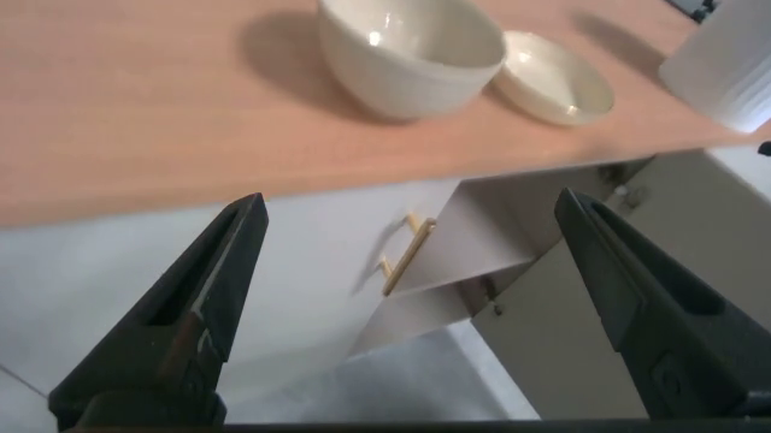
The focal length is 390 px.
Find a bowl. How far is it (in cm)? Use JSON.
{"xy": [402, 76], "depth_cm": 24.7}
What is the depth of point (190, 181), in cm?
22.9
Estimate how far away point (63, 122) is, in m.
0.223
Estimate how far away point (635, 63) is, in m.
0.568
